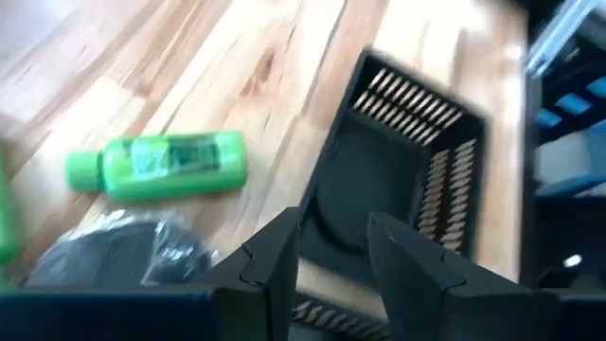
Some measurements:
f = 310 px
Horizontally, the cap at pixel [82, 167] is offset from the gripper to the left.
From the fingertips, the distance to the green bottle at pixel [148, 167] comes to 12.2 cm.
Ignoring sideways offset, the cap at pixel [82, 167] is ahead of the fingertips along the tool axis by 6.3 cm.
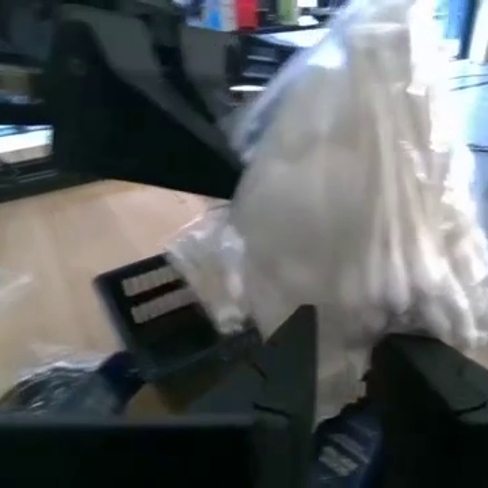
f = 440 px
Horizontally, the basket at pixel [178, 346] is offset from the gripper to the left.
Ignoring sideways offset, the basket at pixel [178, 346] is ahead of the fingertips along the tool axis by 17.6 cm.
